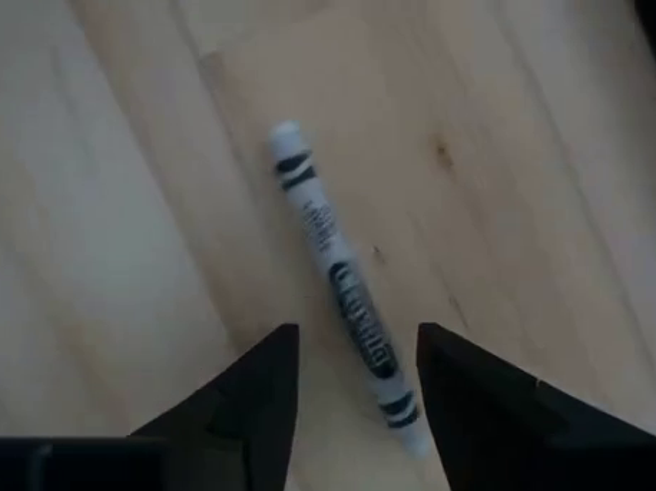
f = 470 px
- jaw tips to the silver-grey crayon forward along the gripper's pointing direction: 1.1 cm
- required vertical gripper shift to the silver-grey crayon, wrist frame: 0.8 cm up
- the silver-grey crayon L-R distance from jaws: 0.5 cm to the left
